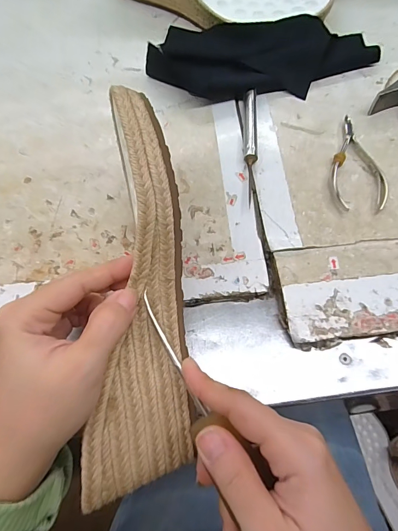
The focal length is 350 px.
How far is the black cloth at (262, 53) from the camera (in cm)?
35.0
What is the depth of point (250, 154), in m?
0.318
